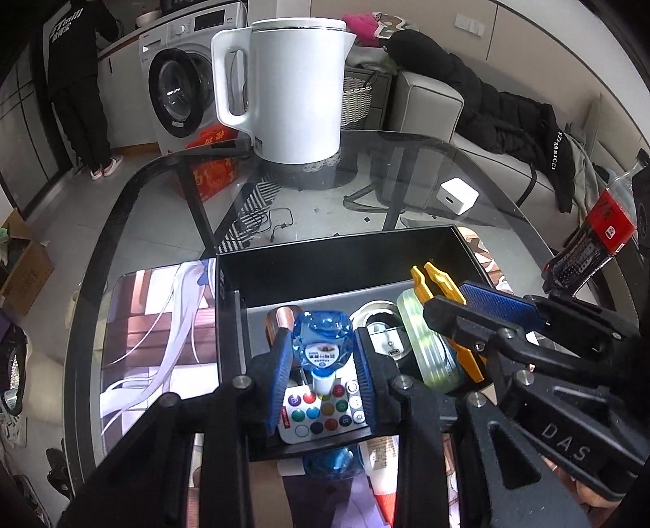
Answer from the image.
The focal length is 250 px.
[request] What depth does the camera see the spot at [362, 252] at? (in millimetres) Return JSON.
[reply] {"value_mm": 174}
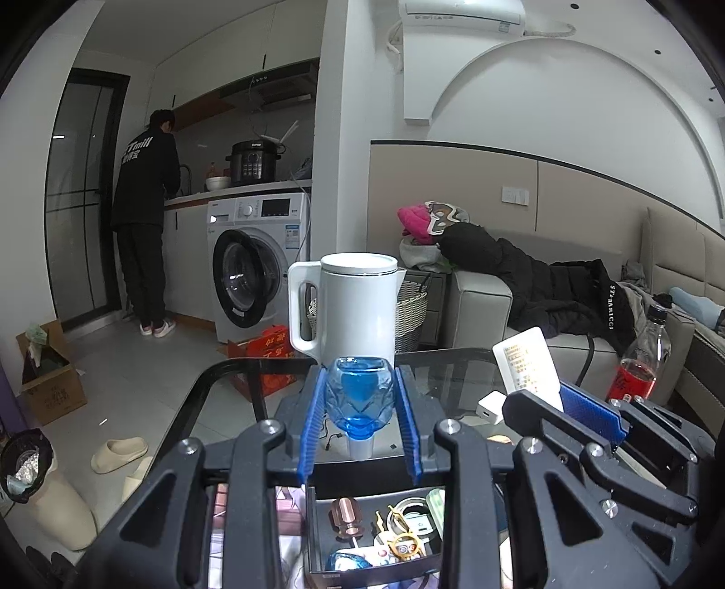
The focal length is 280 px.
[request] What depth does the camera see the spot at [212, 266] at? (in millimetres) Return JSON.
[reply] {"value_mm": 1324}
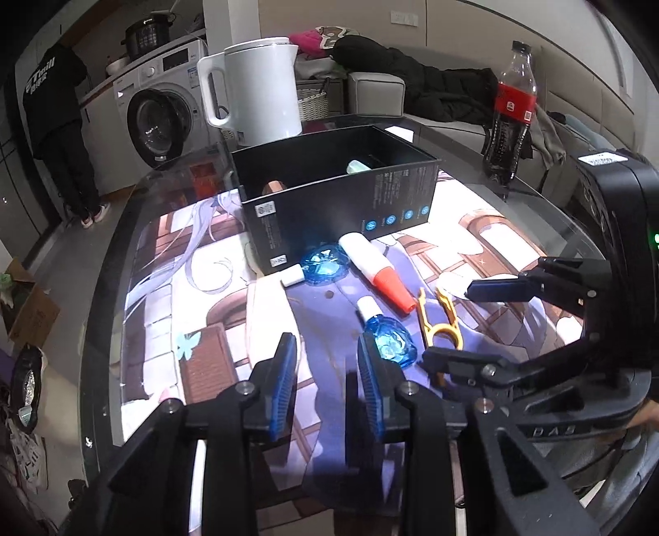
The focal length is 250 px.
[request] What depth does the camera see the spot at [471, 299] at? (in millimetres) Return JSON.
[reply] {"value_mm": 182}
